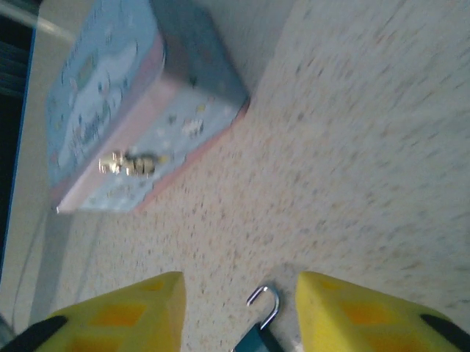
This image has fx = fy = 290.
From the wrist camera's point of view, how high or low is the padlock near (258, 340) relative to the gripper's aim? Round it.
Down by 9 centimetres

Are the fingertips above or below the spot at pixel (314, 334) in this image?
Above

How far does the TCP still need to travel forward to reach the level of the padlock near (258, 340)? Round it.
4 centimetres

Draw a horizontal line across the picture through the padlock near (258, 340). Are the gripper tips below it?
No

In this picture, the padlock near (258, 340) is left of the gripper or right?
Right

